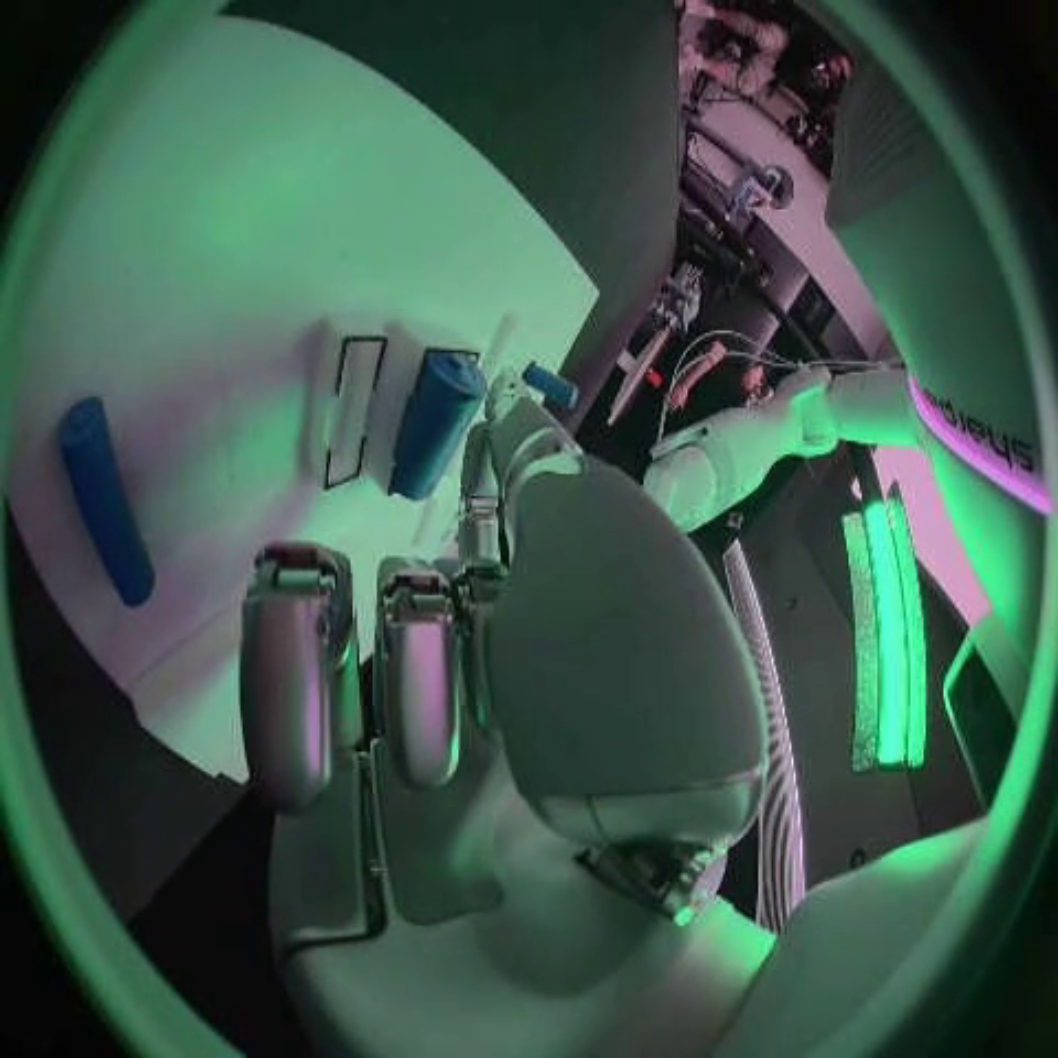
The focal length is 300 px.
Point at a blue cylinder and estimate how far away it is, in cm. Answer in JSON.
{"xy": [450, 386], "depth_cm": 11.3}
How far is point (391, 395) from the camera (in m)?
0.108
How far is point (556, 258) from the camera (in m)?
0.165
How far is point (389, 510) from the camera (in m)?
0.186
